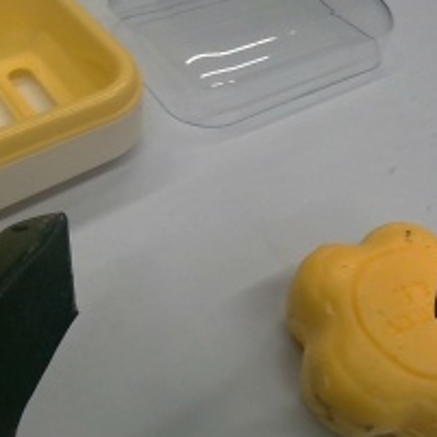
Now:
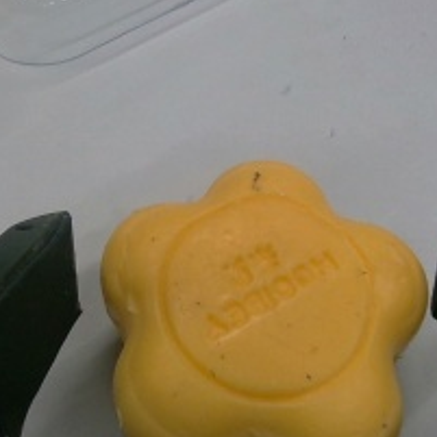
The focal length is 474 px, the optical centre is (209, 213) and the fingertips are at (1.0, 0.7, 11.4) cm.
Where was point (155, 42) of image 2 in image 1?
[294, 121]
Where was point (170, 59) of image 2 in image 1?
[304, 136]
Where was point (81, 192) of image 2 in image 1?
[243, 228]
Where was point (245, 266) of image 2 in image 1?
[407, 292]
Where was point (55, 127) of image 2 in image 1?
[220, 176]
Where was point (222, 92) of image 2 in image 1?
[344, 166]
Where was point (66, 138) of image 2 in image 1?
[229, 186]
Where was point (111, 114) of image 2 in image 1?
[262, 172]
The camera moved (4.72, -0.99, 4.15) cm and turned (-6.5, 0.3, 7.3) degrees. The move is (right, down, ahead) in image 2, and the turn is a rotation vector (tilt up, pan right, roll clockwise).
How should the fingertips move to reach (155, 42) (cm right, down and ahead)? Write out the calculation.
In image 1: (294, 121)
Lens distortion: small
With the camera's turn undone = (294, 121) rotated by (6.5, -0.3, -7.3) degrees = (278, 54)
Shift in x = 278 - 155 = 123 px
Pixels from centre = 278 - 209 = 69 px
Depth = (focal length * move right - pixels from centre * move ahead) / shift = (474 * 4.72 - 69 * 4.15) / 123 = (2237.28 - 286.35) / 123 = 1950.93 / 123 = 15.9 cm
Right of the camera = (x - centre x) * depth / focal length = (155 - 209) * 15.9 / 474 = -1.8 cm
Down from the camera = (y - centre y) * depth / focal length = (42 - 213) * 15.9 / 474 = -5.7 cm
From the fingertips = (right, down, depth) - fingertips = (-1.8, -5.7, 15.9) - (1.0, 0.7, 11.4) = (-2.8, -6.4, 4.5) cm
Between the fingers? no
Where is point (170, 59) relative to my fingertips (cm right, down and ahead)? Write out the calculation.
In image 1: (304, 136)
Lens distortion: small
With the camera's turn undone = (304, 136) rotated by (6.5, -0.3, -7.3) degrees = (290, 68)
Shift in x = 290 - 170 = 120 px
Pixels from centre = 290 - 209 = 81 px
Depth = (focal length * move right - pixels from centre * move ahead) / shift = (474 * 4.72 - 81 * 4.15) / 120 = (2237.28 - 336.15) / 120 = 1901.13 / 120 = 15.8 cm
Right of the camera = (x - centre x) * depth / focal length = (170 - 209) * 15.8 / 474 = -1.3 cm
Down from the camera = (y - centre y) * depth / focal length = (59 - 213) * 15.8 / 474 = -5.1 cm
From the fingertips = (right, down, depth) - fingertips = (-1.3, -5.1, 15.8) - (1.0, 0.7, 11.4) = (-2.3, -5.8, 4.4) cm
Between the fingers? no
